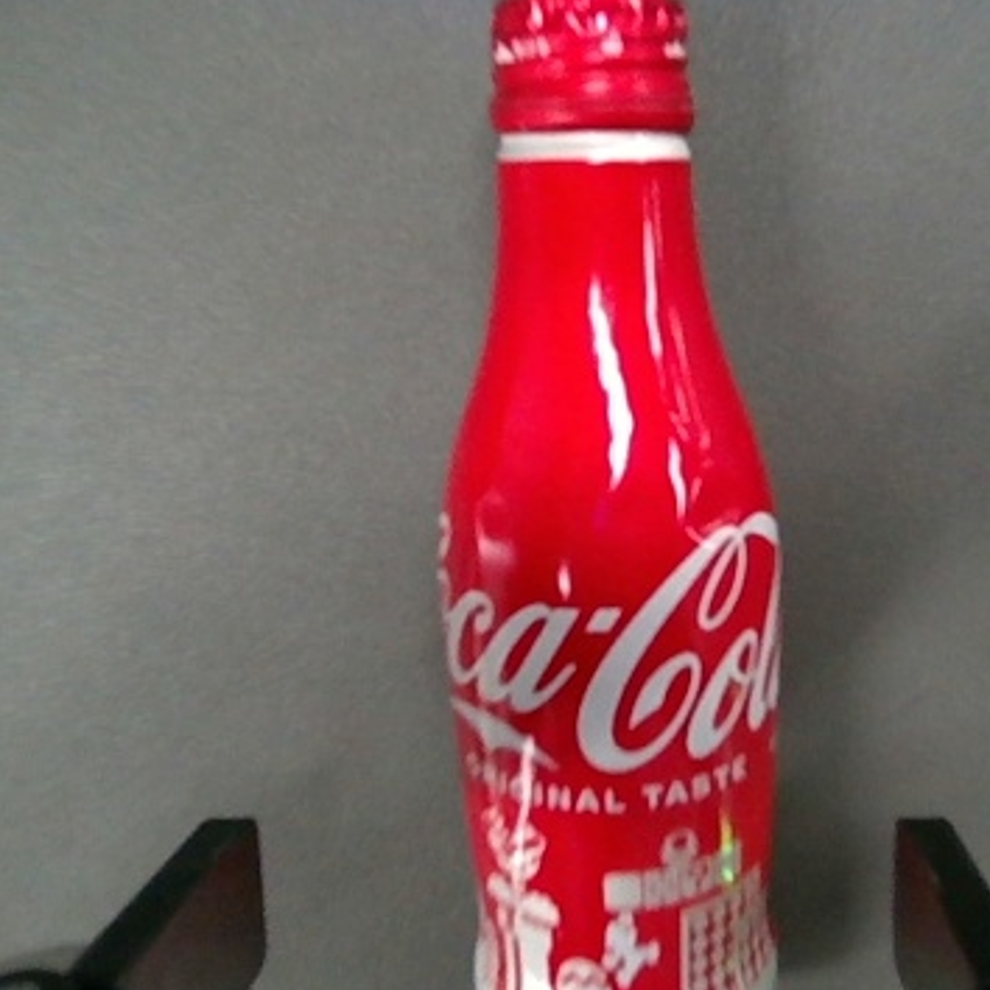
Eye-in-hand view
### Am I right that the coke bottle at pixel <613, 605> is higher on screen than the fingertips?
yes

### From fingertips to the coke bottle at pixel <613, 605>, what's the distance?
41 millimetres

